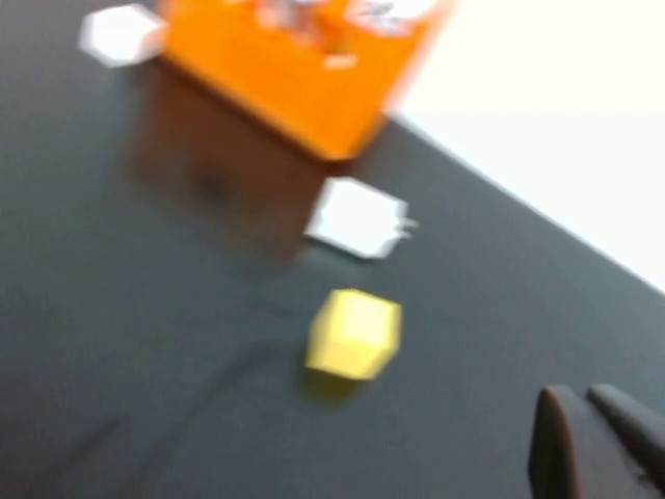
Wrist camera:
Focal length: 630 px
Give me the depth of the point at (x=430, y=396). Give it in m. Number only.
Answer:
0.409
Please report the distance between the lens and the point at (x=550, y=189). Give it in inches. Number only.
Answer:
24.6
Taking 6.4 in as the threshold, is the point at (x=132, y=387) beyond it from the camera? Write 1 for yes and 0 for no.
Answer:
1
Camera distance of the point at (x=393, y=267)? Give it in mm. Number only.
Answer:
477
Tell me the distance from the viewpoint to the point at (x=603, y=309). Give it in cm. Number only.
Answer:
55.5
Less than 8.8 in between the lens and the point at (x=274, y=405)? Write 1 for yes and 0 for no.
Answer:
0
